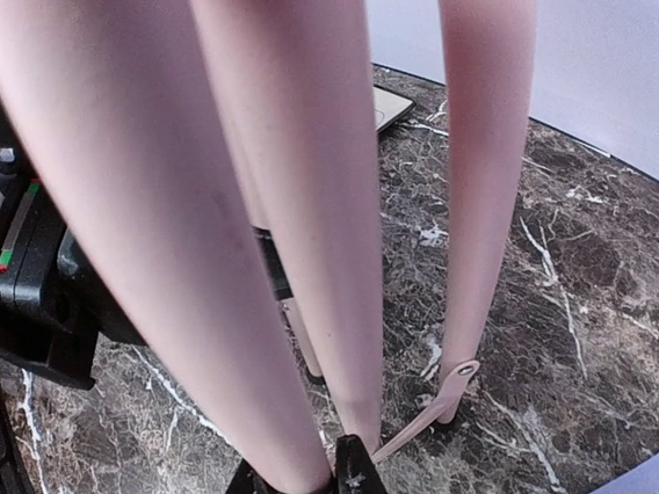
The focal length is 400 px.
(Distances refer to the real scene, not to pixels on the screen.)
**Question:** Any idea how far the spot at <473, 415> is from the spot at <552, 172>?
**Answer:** 0.287 meters.

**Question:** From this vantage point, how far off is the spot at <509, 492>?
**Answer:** 0.223 meters.

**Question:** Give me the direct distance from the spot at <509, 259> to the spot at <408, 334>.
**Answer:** 0.120 meters.

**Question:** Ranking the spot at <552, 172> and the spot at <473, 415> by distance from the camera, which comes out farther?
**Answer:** The spot at <552, 172>.

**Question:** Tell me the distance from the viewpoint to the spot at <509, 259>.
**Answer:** 0.341 meters.

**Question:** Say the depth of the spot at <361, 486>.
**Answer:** 0.066 meters.

